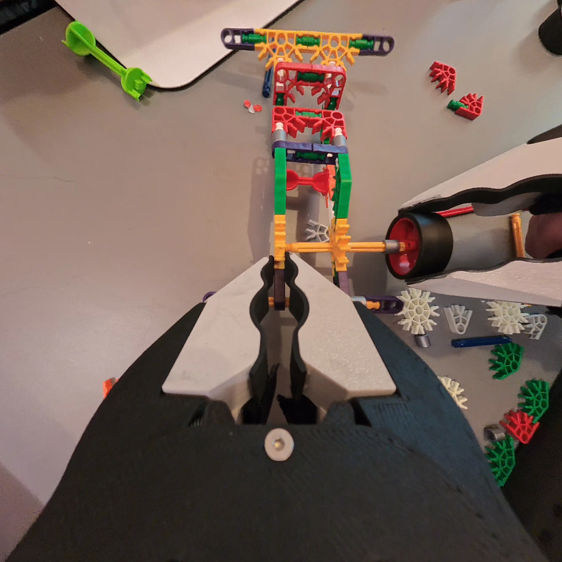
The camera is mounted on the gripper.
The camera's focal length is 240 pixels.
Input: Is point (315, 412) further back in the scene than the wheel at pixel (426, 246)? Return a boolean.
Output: true
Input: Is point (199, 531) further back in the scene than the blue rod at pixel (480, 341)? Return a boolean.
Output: false
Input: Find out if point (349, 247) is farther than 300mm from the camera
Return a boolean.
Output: false
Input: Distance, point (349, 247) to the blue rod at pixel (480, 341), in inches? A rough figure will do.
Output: 6in
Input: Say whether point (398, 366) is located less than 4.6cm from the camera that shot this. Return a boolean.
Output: false
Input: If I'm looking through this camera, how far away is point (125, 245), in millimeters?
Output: 163mm
